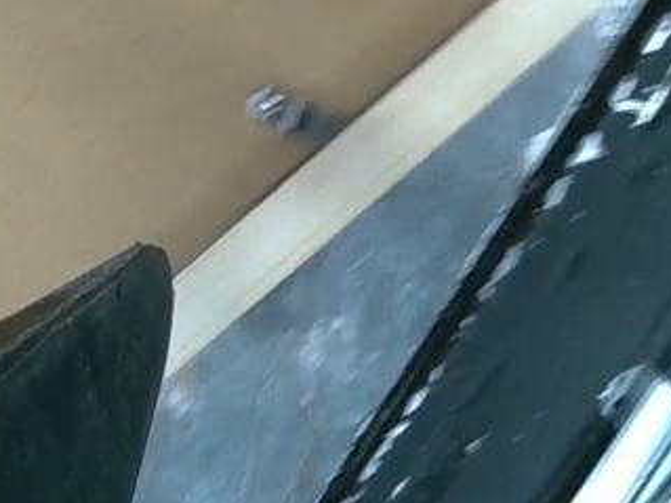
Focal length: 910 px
Distance from the spot at pixel (165, 272) to the spot at pixel (324, 24)? (in centimetres) Write numbers in words. -> nine centimetres
Find the depth of the spot at pixel (663, 264). (in centimetres) Write numbers in words. -> twenty-two centimetres
Taking the spot at pixel (165, 272) as the reference, how far behind it is the spot at pixel (301, 251) in depth? (in centimetres) Write numbers in words. -> seven centimetres
Estimate the camera's range to the spot at pixel (324, 24). (in centimetres) Write numbers in words. -> twenty-two centimetres
depth of the spot at pixel (438, 161)
(in centimetres) Write numbers in words. -> twenty-two centimetres
Distance of the spot at pixel (419, 392) from the lens? (in centimetres) Write numbers in words. -> twenty-three centimetres
In this picture, how far from the camera is the spot at pixel (224, 358)? (in centimetres) Write numbers in words. -> twenty-three centimetres
